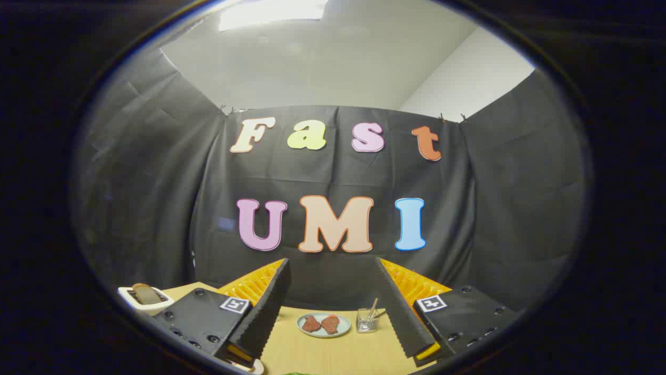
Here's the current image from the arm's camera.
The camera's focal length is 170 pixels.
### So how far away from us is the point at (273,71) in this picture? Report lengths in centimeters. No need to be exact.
165 centimeters.

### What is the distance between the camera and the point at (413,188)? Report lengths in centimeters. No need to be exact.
83 centimeters.

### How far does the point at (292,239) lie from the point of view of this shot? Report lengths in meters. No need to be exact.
0.77 meters.

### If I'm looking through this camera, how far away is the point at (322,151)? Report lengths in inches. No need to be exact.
35 inches.

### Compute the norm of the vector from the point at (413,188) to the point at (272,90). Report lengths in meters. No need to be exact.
2.35 meters.

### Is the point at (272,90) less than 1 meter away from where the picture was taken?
No.

